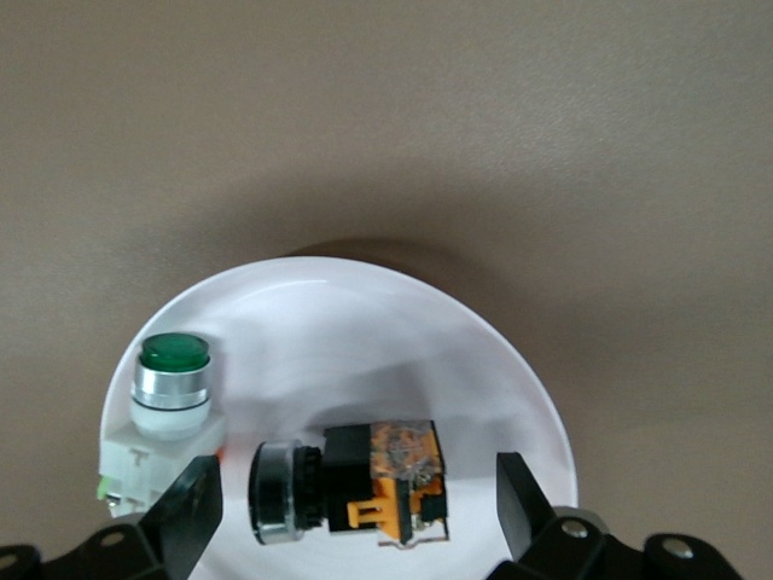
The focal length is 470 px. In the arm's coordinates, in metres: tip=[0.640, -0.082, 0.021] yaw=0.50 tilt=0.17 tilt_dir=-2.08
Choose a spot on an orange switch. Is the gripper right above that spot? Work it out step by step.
Orange switch: at (362, 483)
Where the gripper would land: (358, 462)
Error right in the picture ≈ 0.003 m
Error up in the picture ≈ -0.005 m
Picture right, in the arm's axes = (cos(yaw), sin(yaw)) = (cos(0.50), sin(0.50)) = (0.878, 0.479)
Picture up, in the arm's axes = (-sin(yaw), cos(yaw)) = (-0.479, 0.878)
Move = error right × picture right + error up × picture up = 0.003 × (0.878, 0.479) + (-0.005) × (-0.479, 0.878) = (0.005, -0.003) m
Target = tip + move = (0.640, -0.082) + (0.005, -0.003) = (0.645, -0.085) m
Distance to move = √(0.005² + (-0.003)²) = 0.006 m
Lined up (within 0.02 m)? 0.006 < 0.02, so yes
